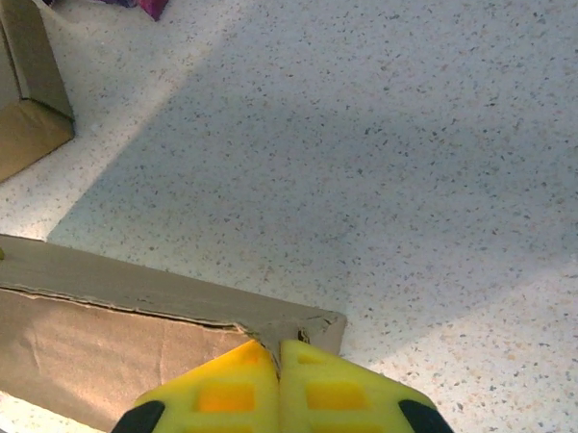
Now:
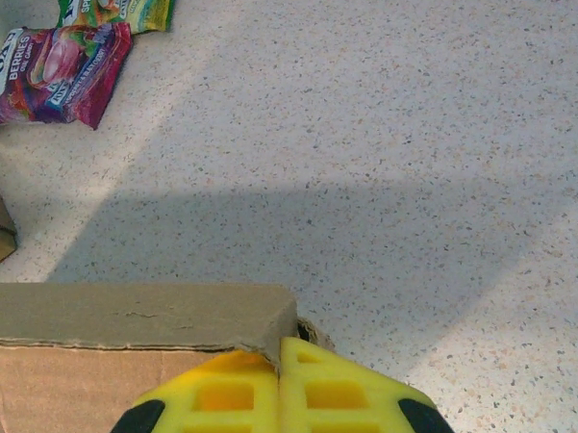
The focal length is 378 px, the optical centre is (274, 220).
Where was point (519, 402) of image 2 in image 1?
[516, 392]
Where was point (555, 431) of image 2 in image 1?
[540, 424]
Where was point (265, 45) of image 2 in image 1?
out of view
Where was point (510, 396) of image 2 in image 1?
[508, 385]
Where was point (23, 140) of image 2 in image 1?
[84, 19]
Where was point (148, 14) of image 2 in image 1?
out of view
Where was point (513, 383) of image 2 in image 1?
[516, 374]
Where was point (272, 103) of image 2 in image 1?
[350, 25]
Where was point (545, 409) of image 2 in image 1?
[539, 404]
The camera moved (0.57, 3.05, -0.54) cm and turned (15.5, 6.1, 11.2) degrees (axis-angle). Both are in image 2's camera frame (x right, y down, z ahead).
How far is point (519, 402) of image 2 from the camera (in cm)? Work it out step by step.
Same point in image 1: (516, 392)
Lens distortion: small
Corrected for the turn = (516, 392) rotated by (-15.5, -6.1, -11.2) degrees = (535, 462)
Shift in y = 462 − 402 = 60 px
Pixels from centre = 462 − 220 = 242 px
Depth = (focal length × move down − pixels from centre × move ahead) / shift = (378 × 3.05 − 242 × (-0.54)) / 60 = (1152.9 − (-130.68)) / 60 = 1283.58 / 60 = 21.4 cm
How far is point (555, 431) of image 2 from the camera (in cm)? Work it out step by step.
Same point in image 1: (540, 424)
Lens distortion: small
Corrected for the turn = (540, 424) rotated by (-15.5, -6.1, -11.2) degrees = (572, 494)
Shift in y = 494 − 431 = 63 px
Pixels from centre = 494 − 220 = 274 px
Depth = (focal length × move down − pixels from centre × move ahead) / shift = (378 × 3.05 − 274 × (-0.54)) / 63 = (1152.9 − (-147.96)) / 63 = 1300.86 / 63 = 20.6 cm
